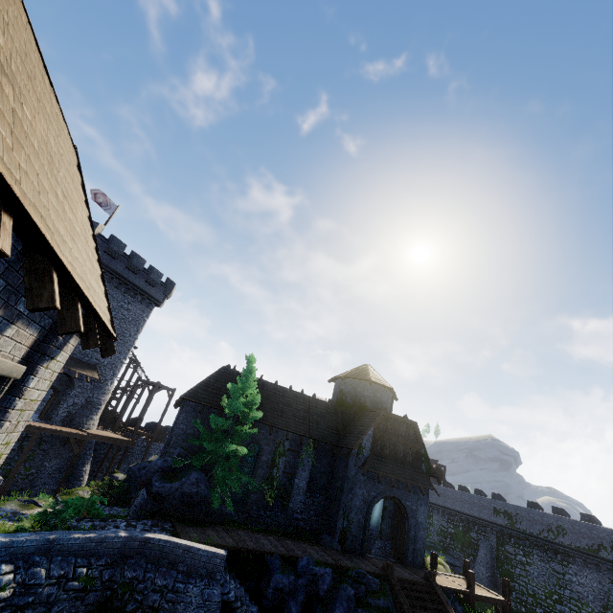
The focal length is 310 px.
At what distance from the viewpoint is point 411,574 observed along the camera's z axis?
60.3 ft

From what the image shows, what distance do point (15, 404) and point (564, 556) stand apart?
4740 centimetres

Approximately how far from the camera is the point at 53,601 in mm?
8586

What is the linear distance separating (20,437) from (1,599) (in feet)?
74.7

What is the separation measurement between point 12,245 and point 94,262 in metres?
3.07

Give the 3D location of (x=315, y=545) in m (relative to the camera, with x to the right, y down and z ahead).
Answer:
(0.55, 14.36, 18.42)

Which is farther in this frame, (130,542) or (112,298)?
(112,298)

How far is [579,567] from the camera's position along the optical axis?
98.7ft

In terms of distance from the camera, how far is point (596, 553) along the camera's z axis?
2909 cm

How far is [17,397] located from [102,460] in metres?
35.8

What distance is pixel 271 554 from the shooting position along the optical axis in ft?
49.1

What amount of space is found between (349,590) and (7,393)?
54.6 ft

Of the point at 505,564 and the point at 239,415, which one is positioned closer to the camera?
the point at 239,415

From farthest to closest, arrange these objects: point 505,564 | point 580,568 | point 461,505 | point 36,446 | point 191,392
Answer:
point 461,505 > point 505,564 > point 580,568 > point 36,446 > point 191,392

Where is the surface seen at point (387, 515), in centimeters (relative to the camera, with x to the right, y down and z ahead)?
(625, 1616, 2367)

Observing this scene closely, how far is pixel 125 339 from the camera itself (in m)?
32.3

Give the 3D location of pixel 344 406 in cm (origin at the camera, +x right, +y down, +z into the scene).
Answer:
(331, 876, 2681)

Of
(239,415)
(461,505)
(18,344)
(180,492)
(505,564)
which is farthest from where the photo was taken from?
(461,505)

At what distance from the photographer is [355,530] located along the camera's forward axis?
19422 millimetres

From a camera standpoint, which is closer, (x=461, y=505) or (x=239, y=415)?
(x=239, y=415)

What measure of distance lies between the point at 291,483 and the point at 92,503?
38.9ft

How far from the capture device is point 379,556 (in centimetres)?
2227

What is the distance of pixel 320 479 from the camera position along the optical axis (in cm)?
2255
